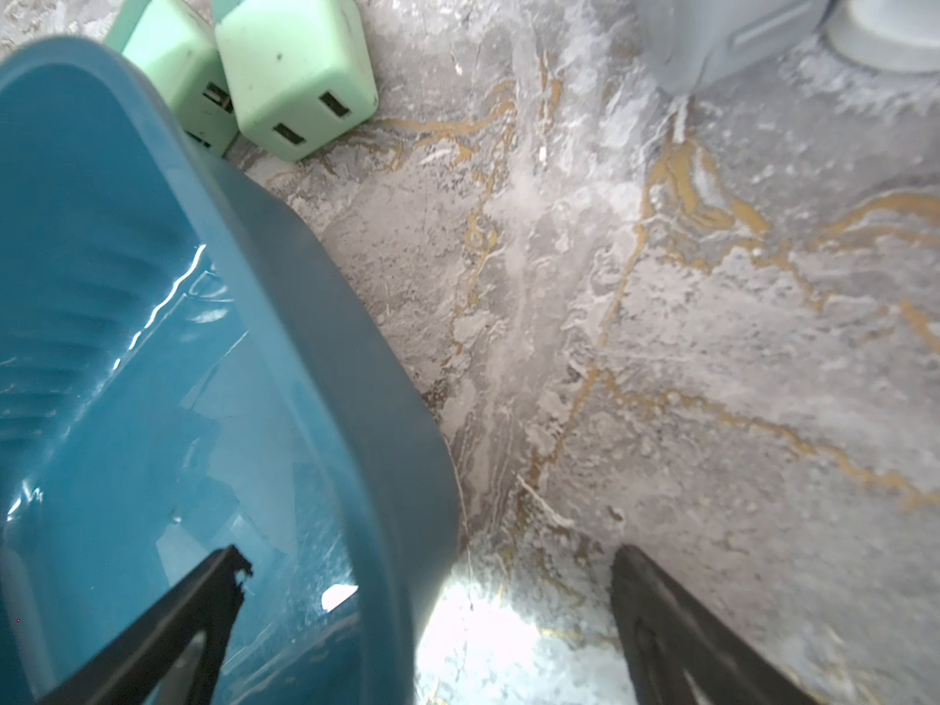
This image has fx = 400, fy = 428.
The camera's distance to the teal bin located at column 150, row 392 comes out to 16cm.
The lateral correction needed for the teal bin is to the left.
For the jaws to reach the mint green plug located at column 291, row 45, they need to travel 4cm left, 11cm up and 7cm forward.
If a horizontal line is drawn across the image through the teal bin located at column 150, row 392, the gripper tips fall below it.
